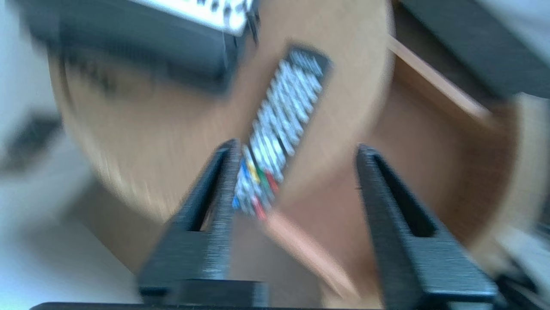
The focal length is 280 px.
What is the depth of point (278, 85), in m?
0.296
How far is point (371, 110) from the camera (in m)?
0.312
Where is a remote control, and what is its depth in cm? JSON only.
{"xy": [294, 91], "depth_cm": 29.6}
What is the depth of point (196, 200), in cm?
8.9
